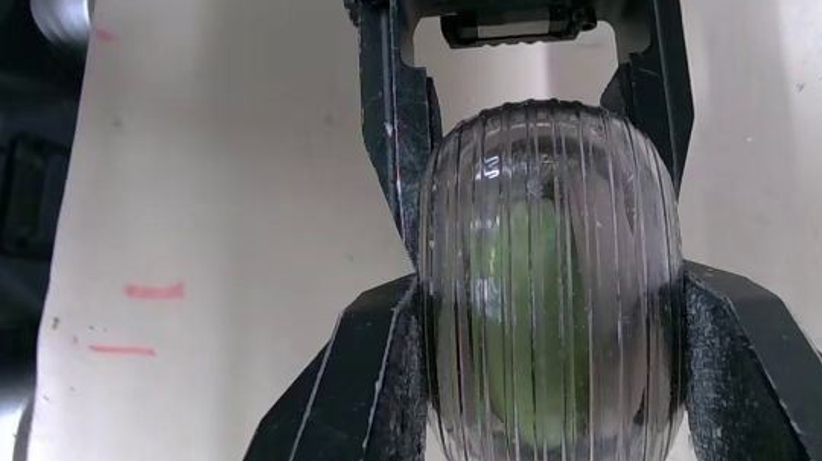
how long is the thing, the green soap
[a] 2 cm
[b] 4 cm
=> [b]
